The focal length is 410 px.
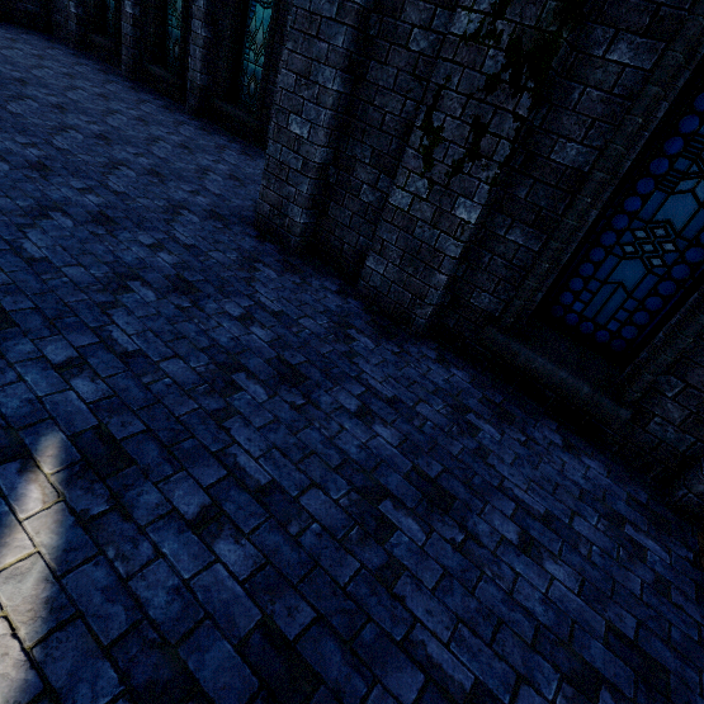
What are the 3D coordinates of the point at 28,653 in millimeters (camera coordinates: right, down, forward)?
(-1257, 1175, 1529)

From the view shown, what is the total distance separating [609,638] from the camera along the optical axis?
236 centimetres

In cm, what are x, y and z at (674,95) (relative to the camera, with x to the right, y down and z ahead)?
(246, -195, 318)

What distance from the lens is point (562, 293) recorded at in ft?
14.3

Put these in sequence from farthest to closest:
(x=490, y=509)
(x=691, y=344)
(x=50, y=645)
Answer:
1. (x=691, y=344)
2. (x=490, y=509)
3. (x=50, y=645)

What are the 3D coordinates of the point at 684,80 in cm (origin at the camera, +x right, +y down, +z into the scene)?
(249, -203, 313)

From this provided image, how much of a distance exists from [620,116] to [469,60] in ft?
4.39

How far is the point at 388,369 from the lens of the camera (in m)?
3.97

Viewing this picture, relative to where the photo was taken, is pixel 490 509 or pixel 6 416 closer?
pixel 6 416

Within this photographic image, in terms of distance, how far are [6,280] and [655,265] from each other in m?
5.60

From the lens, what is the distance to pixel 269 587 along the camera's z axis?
1999 millimetres

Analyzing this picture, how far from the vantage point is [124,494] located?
2.16 m

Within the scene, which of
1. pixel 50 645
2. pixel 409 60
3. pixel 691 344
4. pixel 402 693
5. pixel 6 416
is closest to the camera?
pixel 50 645

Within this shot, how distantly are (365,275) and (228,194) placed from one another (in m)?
3.17

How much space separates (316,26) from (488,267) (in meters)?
3.11

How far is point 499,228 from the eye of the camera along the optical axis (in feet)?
13.6

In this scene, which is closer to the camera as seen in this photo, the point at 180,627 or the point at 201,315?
the point at 180,627

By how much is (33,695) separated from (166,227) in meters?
4.56

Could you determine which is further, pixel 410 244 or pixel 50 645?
pixel 410 244

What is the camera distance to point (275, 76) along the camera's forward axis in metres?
9.10

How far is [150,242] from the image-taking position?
450 cm

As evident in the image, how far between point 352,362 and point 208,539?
212cm

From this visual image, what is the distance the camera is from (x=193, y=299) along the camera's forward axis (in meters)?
3.87
